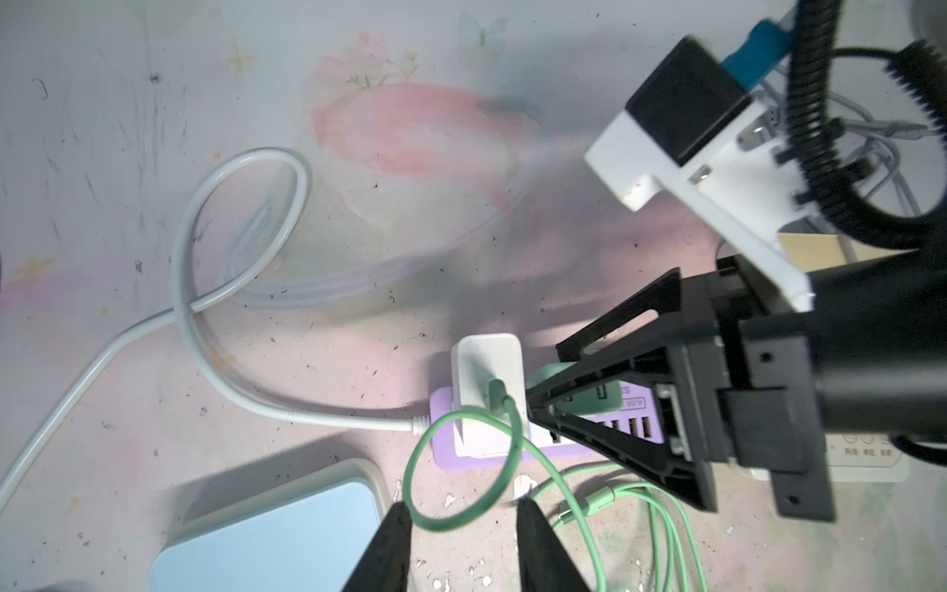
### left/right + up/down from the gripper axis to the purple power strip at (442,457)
left by 0.5 inches, then down by 3.1 inches

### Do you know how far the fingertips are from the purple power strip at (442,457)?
4.7 inches

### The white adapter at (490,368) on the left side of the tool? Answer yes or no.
no

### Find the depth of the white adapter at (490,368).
6.7 inches

